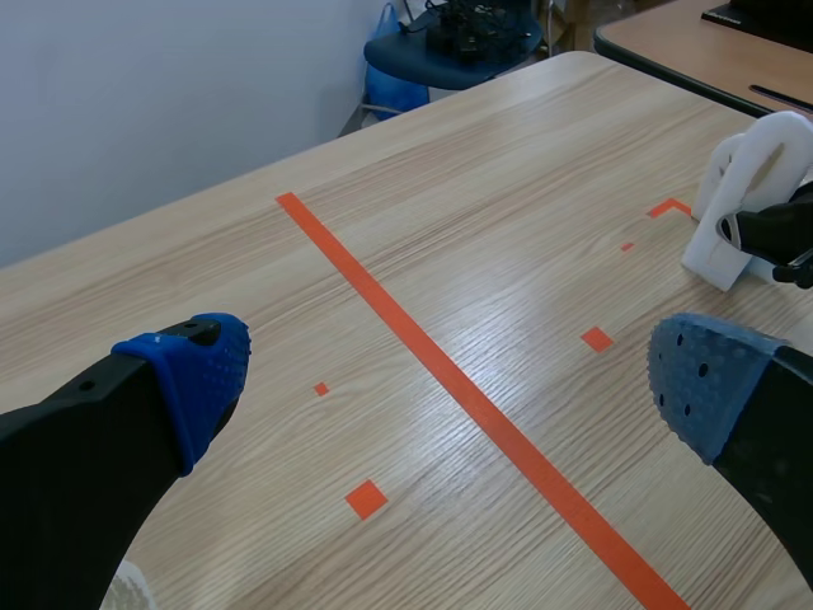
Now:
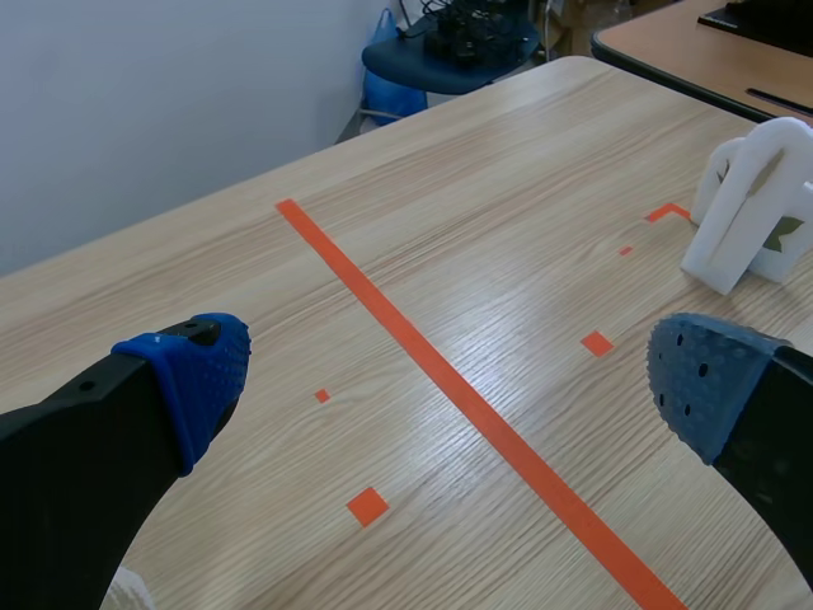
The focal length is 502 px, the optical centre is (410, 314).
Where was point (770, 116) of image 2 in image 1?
[771, 112]
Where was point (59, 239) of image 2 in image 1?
[59, 232]
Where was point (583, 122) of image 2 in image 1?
[585, 118]
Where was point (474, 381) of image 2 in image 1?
[474, 376]
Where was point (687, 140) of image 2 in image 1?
[690, 136]
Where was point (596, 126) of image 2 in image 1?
[598, 121]
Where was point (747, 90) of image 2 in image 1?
[750, 87]
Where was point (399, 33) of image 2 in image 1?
[401, 28]
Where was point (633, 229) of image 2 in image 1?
[634, 225]
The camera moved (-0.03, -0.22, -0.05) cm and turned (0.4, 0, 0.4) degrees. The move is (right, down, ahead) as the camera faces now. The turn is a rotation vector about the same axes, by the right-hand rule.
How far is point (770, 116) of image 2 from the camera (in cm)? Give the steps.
In image 1: (771, 112)
Lens distortion: small
Without the rotation = (771, 112) rotated by (-0.4, 0, -0.4) degrees = (769, 114)
Parallax in y = 114 - 116 = -2 px, too small to triangulate
Depth by eye ≈ 61.3 cm
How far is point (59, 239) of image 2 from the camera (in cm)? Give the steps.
In image 1: (59, 232)
Lens distortion: small
Without the rotation = (59, 232) rotated by (-0.4, 0, -0.4) degrees = (59, 238)
Parallax in y = 238 - 239 = -1 px, too small to triangulate
Depth by eye ≈ 87.2 cm
